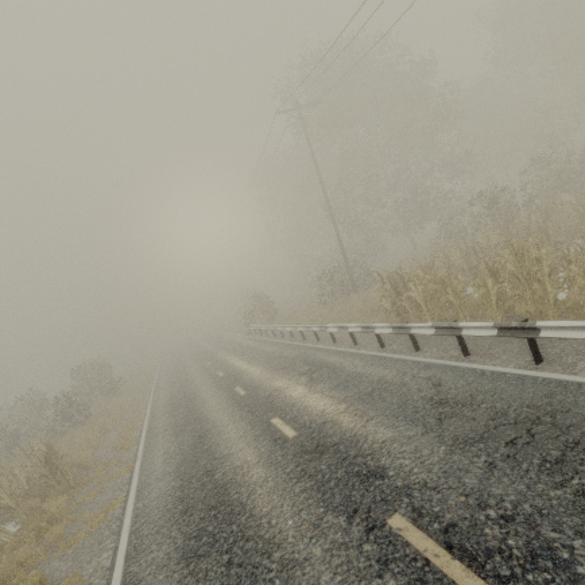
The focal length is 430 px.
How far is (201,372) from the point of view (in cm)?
2392

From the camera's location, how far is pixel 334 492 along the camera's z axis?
585cm

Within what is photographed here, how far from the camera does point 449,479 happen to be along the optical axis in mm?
4960

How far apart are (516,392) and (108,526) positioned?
8.76 metres

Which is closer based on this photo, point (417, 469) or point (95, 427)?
point (417, 469)

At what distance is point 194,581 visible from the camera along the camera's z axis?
5.45m

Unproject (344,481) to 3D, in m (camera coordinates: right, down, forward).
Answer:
(0.77, 2.79, 6.01)

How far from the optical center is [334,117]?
31862 mm

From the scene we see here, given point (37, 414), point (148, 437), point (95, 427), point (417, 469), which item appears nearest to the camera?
point (417, 469)

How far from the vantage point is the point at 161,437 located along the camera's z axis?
1407cm

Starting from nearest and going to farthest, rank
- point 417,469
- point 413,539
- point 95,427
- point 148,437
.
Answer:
point 413,539 < point 417,469 < point 148,437 < point 95,427

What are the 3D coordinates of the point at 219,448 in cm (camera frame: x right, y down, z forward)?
(-172, 375, 1014)

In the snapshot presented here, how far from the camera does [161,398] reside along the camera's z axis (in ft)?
72.5

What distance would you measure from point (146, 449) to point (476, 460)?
11.3 meters

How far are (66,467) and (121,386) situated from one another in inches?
928

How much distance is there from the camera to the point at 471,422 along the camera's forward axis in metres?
6.06

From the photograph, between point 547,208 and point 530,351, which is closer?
point 530,351

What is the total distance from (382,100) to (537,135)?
13.2 metres

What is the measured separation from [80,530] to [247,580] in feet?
22.3

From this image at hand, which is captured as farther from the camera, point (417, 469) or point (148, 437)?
point (148, 437)

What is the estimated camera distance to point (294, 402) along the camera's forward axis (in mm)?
10916
